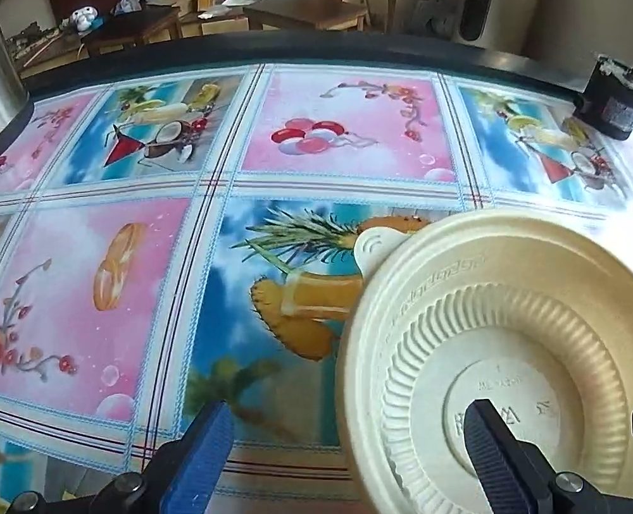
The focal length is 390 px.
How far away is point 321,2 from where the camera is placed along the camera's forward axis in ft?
3.923

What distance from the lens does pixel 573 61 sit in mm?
1177

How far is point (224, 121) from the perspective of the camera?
0.250 m

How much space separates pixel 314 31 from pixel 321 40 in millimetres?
26

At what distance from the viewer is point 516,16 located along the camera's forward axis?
1.291 metres

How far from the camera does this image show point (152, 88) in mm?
289

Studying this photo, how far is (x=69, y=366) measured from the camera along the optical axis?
0.495 ft

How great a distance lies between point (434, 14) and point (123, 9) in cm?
156.1

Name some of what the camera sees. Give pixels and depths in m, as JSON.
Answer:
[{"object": "small black motor-like cylinder", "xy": [616, 102], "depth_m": 0.234}, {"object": "cream ribbed plastic bowl", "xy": [530, 340], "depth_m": 0.152}, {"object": "patterned tablecloth", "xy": [100, 279], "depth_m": 0.178}]

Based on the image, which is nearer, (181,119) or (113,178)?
(113,178)

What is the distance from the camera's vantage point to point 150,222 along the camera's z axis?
19.8 cm

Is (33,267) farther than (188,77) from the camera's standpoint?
No

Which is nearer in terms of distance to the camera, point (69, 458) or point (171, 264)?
point (69, 458)

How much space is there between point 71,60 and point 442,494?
2182 mm

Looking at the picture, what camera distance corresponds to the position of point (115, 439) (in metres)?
0.132

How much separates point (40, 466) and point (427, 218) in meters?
0.225

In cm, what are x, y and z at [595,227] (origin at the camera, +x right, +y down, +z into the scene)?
(17.0, -2.3, 19.5)

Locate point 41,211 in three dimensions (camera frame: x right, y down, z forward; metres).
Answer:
(-0.183, -0.036, 0.213)
